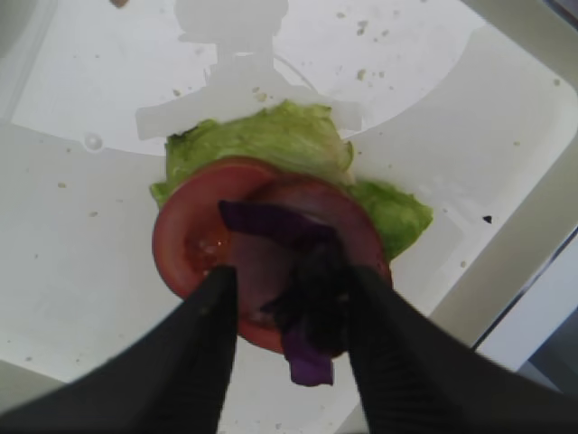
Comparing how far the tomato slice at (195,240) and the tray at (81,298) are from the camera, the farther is the tray.
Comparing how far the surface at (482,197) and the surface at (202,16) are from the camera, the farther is the surface at (482,197).
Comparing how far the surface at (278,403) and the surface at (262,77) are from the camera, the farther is the surface at (278,403).
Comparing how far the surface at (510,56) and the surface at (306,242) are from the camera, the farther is the surface at (510,56).
